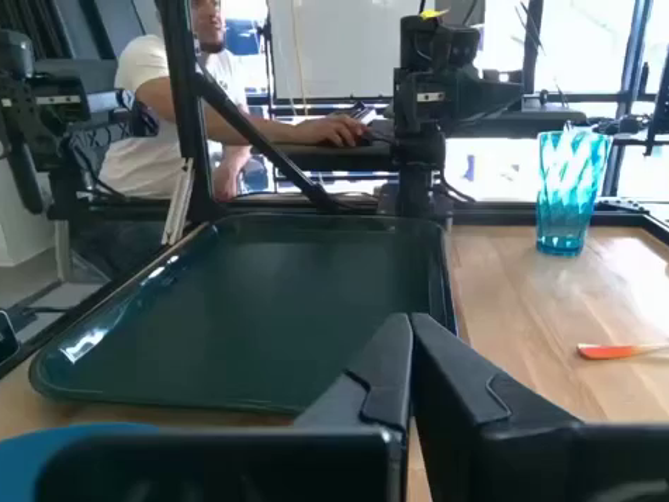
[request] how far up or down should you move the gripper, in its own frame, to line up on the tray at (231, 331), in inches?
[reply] 6.8 down
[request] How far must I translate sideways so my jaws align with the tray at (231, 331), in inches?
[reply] 5.8 left
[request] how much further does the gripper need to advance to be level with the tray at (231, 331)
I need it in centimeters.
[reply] 29.7
